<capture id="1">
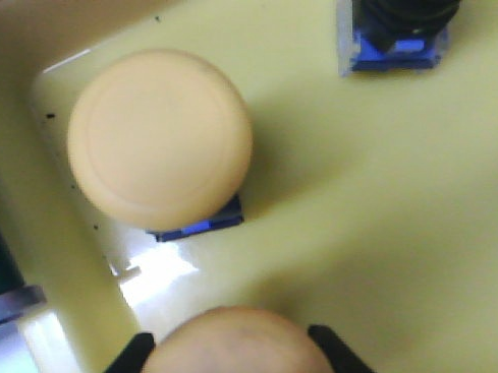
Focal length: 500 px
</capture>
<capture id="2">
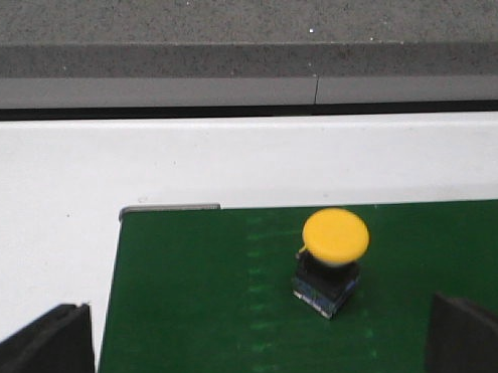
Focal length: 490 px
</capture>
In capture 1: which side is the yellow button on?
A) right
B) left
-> B
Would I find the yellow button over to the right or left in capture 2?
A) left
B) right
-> B
